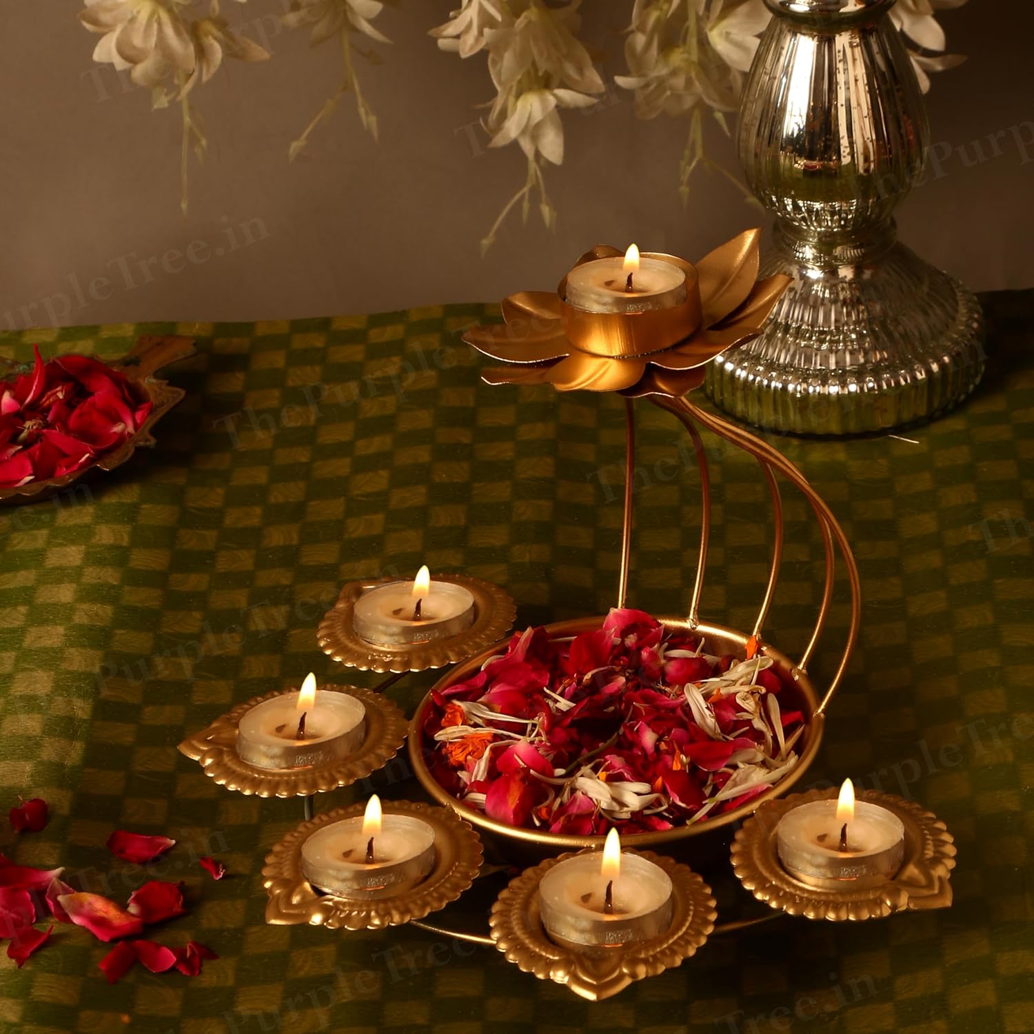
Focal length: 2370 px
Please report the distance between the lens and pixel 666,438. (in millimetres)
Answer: 960 millimeters
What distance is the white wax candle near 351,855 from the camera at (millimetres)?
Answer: 687 millimeters
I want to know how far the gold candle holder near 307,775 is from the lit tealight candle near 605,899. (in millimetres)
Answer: 111 millimeters
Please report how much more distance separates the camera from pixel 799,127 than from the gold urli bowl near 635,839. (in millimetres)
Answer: 193 millimeters
